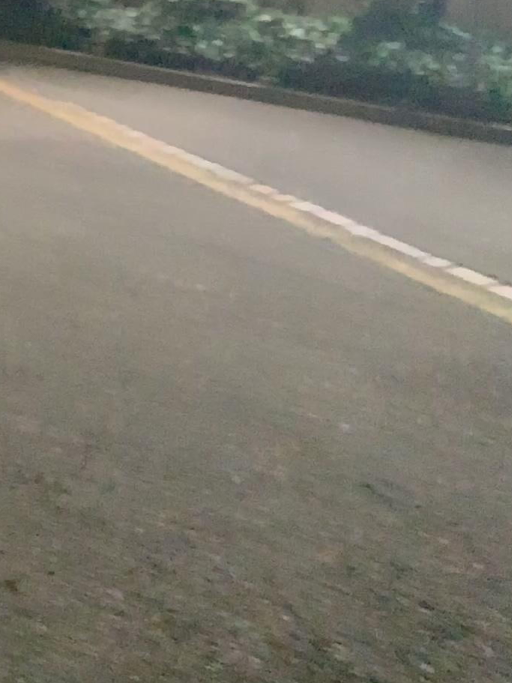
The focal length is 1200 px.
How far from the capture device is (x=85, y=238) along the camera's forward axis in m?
4.88

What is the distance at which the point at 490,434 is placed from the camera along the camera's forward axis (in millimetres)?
3486

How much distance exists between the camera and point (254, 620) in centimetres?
253

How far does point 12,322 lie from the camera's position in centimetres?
401

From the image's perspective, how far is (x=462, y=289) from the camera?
4.67 metres

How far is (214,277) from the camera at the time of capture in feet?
15.0

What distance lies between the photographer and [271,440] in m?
3.33

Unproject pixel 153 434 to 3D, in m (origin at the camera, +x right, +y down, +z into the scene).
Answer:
(-0.28, 0.26, 3.31)

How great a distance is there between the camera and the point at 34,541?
9.03 ft

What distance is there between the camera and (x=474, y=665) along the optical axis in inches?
96.1
